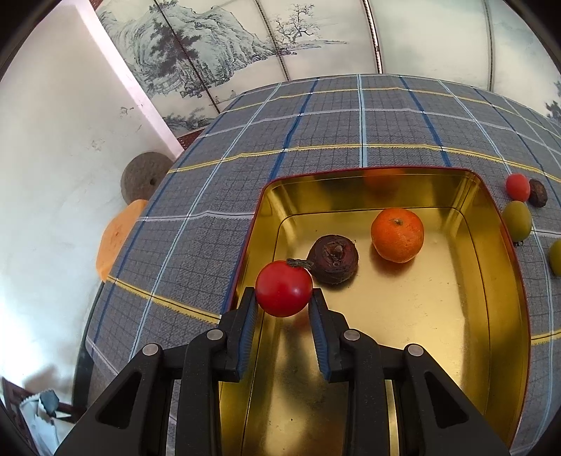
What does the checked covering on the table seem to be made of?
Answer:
Woven fabric
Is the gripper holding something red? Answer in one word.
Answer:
Yes
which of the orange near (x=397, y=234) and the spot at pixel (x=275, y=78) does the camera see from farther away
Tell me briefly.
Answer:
Looks like the spot at pixel (x=275, y=78).
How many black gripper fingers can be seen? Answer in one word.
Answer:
Two
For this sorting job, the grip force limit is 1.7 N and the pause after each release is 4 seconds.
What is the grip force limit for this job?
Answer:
The grip force limit is 1.7 N.
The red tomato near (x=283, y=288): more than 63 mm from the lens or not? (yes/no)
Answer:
yes
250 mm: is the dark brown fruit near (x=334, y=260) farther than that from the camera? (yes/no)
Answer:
no
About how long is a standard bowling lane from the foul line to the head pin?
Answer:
About 18 metres (60 feet)
